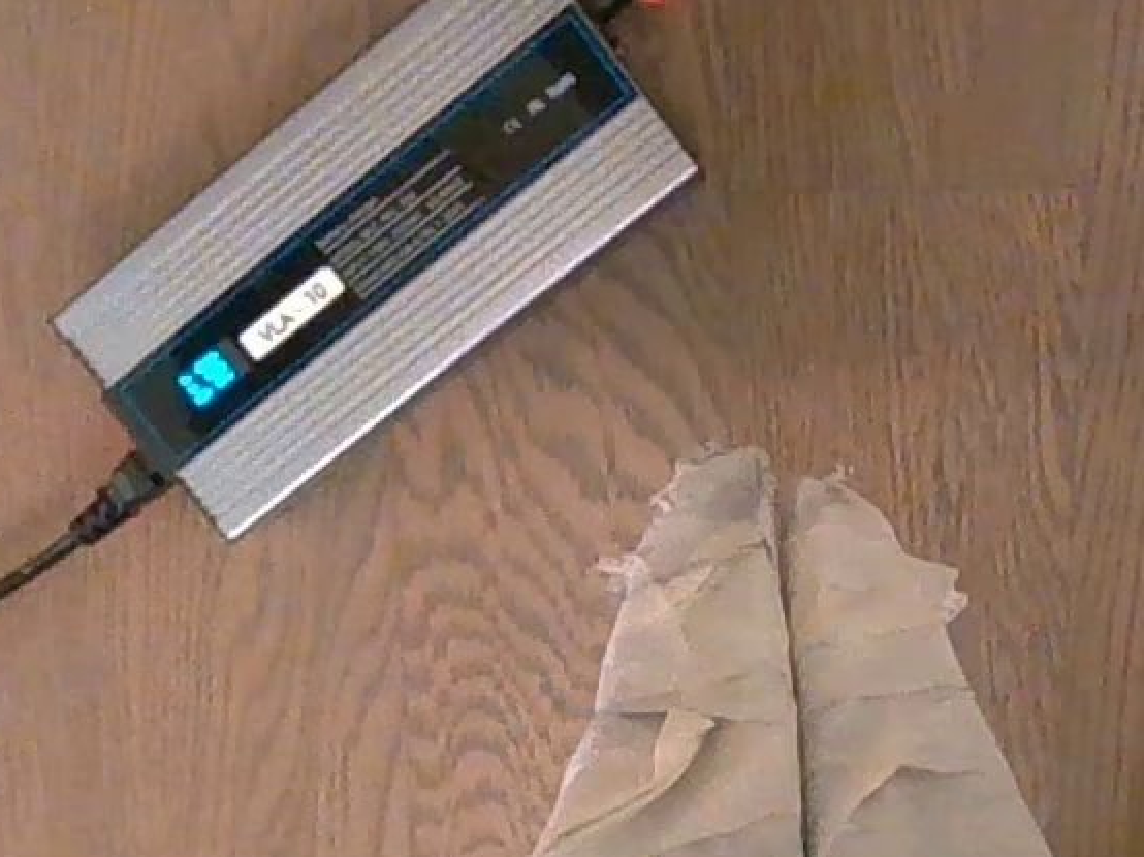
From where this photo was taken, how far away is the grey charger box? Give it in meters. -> 0.447
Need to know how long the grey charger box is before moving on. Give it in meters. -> 0.208
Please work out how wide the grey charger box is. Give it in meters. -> 0.097
